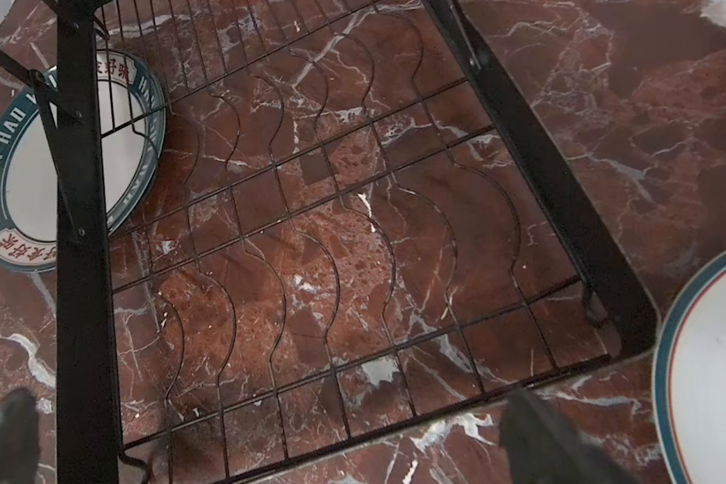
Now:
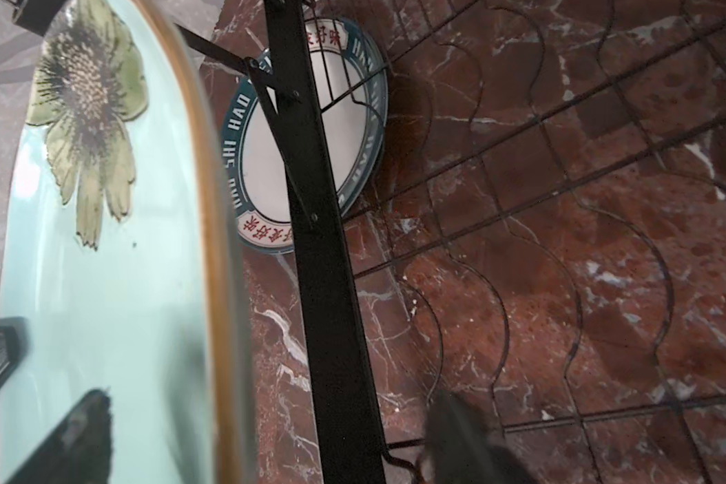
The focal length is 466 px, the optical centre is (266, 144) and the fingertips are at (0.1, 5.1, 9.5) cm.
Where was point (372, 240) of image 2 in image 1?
[134, 260]
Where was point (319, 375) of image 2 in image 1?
[66, 381]
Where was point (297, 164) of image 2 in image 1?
[71, 181]
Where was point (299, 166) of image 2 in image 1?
[73, 183]
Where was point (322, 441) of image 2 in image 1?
[60, 451]
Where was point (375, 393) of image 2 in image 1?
[119, 402]
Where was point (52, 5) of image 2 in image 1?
out of view
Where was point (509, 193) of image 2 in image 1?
[249, 222]
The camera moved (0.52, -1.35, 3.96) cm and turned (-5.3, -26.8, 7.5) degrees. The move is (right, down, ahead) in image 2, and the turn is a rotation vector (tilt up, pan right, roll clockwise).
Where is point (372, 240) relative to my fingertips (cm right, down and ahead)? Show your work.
Same point in image 1: (134, 260)
Lens distortion: small, but non-square pixels can throw off triangulation
Depth by eye ≈ 33.7 cm
Right of the camera ≈ 7.7 cm
Down from the camera ≈ 6.5 cm
From the fingertips = (right, down, depth) − fingertips = (7.7, 6.5, 33.7) − (0.1, 5.1, 9.5) = (7.6, 1.4, 24.2) cm
If I closed now, would that point be between the fingertips? no
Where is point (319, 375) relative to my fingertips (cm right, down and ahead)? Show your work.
Same point in image 1: (66, 381)
Lens distortion: small
Corrected for the turn = (66, 381) rotated by (5.3, 26.8, -7.5) degrees = (324, 323)
Disparity in y = 323 − 375 = -52 px
Pixels from centre = 323 − 144 = 179 px
Depth = (focal length × move down − pixels from centre × move ahead) / disparity = (466 × (-1.35) − 179 × 3.96) / (-52) = (-629.1 − 708.84) / (-52) = -1337.94 / (-52) = 25.7 cm
Right of the camera ≈ 2.9 cm
Down from the camera ≈ 12.0 cm
From the fingertips = (right, down, depth) − fingertips = (2.9, 12.0, 25.7) − (0.1, 5.1, 9.5) = (2.8, 6.9, 16.2) cm
If I closed now, would that point be between the fingertips? no
